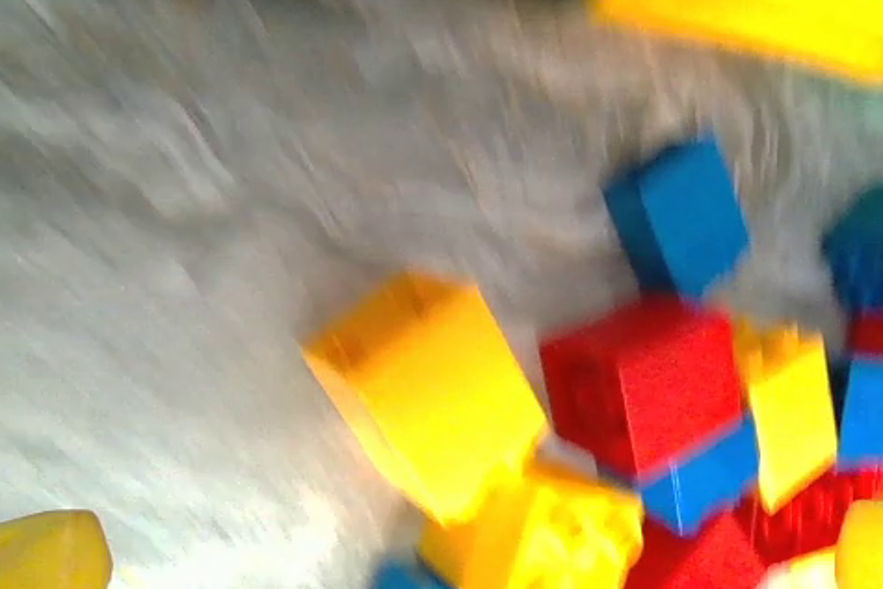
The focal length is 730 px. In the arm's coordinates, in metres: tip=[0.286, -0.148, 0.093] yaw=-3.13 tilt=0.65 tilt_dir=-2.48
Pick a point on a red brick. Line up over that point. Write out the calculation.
Red brick: pixel (644, 379)
Going straight down, the gripper lands at: (281, 410)
Gap right in the picture ≈ 0.077 m
Gap up in the picture ≈ 0.004 m
Picture right, in the arm's axes = (cos(yaw), sin(yaw)) = (cos(-3.13), sin(-3.13)) = (-1.000, -0.012)
Picture up, in the arm's axes = (-sin(yaw), cos(yaw)) = (0.012, -1.000)
Move = gap right × picture right + gap up × picture up = 0.077 × (-1.000, -0.012) + 0.004 × (0.012, -1.000) = (-0.077, -0.005) m
Target = tip + move = (0.286, -0.148) + (-0.077, -0.005) = (0.209, -0.153) m
Distance to move = √((-0.077)² + (-0.005)²) = 0.077 m
Lined up already (within 0.02 m)? 0.077 ≥ 0.02, so no
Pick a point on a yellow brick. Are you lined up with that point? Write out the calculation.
Yellow brick: pixel (430, 392)
Going straight down, the gripper lands at: (281, 410)
Gap right in the picture ≈ 0.020 m
Gap up in the picture ≈ 0.008 m
Picture right, in the arm's axes = (cos(yaw), sin(yaw)) = (cos(-3.13), sin(-3.13)) = (-1.000, -0.012)
Picture up, in the arm's axes = (-sin(yaw), cos(yaw)) = (0.012, -1.000)
Move = gap right × picture right + gap up × picture up = 0.020 × (-1.000, -0.012) + 0.008 × (0.012, -1.000) = (-0.020, -0.008) m
Target = tip + move = (0.286, -0.148) + (-0.020, -0.008) = (0.266, -0.156) m
Distance to move = √((-0.020)² + (-0.008)²) = 0.022 m
Lined up (within 0.02 m)? 0.022 ≥ 0.02, so no
